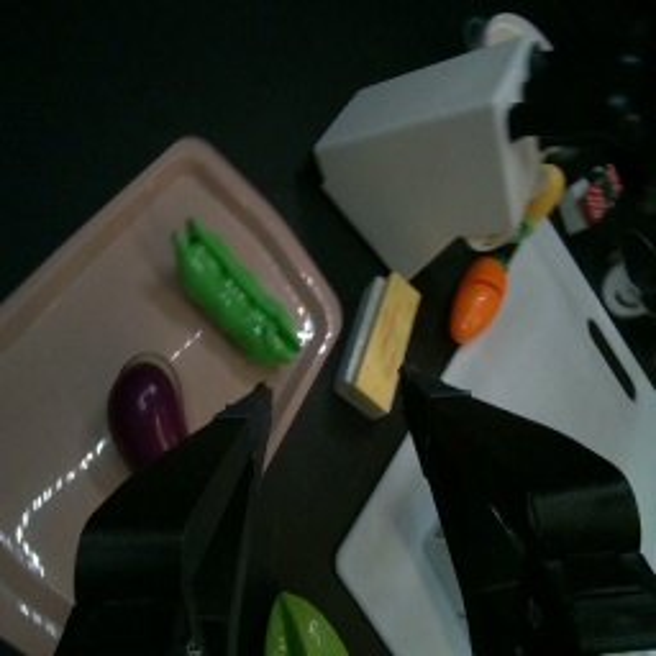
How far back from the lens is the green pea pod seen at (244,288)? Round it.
24 centimetres
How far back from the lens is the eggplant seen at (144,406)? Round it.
19 centimetres
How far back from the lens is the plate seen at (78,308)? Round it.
22 centimetres
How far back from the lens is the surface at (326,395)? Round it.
27 centimetres
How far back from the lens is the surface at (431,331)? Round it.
32 centimetres
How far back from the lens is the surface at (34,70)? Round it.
24 centimetres
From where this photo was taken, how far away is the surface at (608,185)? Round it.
44 centimetres
